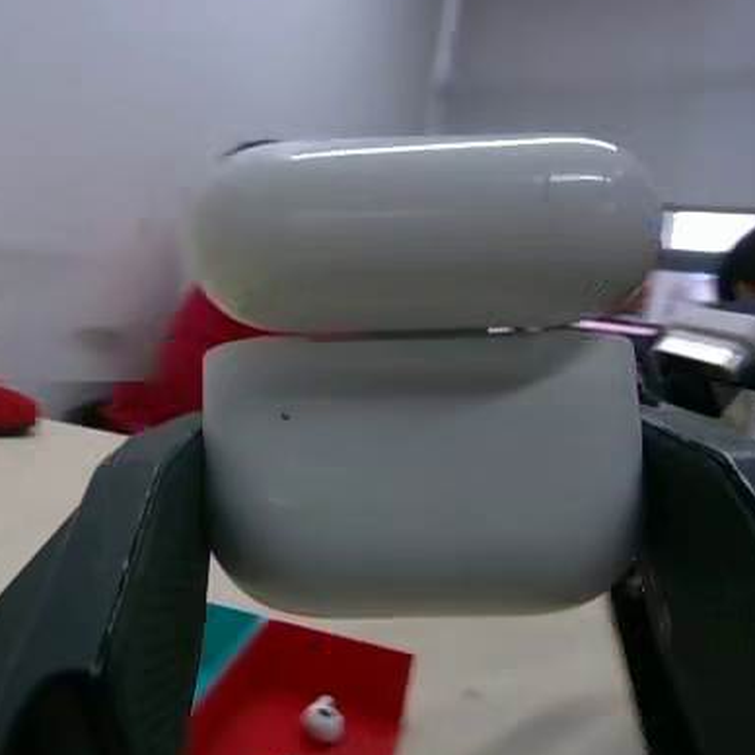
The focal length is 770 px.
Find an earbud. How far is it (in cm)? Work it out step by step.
Location: (323, 722)
Edge pixels: (313, 703), (336, 744)
Size in pixels = sqrt((336 - 313)^2 + (744 - 703)^2) = 47 px
Physical size: about 2.0 cm
Depth = focal length * physical size / size in pixels = 770 * 2.0 / 47 = 32.8 cm
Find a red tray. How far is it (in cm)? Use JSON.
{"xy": [246, 724], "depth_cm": 33.7}
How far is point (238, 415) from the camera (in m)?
0.090
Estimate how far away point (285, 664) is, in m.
0.363
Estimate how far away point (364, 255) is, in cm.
8.0
